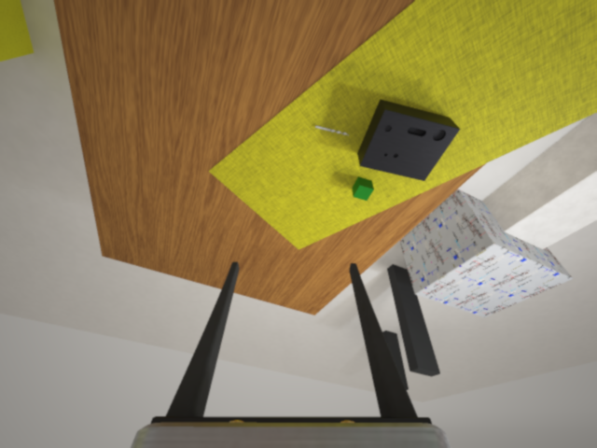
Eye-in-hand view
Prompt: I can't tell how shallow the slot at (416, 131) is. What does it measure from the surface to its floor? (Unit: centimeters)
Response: 0.8 cm

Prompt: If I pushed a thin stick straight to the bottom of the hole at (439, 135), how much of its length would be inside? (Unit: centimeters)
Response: 0.5 cm

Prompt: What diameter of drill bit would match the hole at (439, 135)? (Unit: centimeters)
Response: 1.8 cm

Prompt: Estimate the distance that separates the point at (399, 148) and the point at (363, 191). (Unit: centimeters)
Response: 10.7 cm

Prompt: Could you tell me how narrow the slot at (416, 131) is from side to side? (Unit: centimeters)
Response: 1.0 cm

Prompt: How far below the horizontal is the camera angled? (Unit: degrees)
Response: 46°

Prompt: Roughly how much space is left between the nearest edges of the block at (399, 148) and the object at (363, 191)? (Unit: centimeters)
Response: 4.6 cm

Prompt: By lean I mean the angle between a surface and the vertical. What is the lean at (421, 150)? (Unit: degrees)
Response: 90°

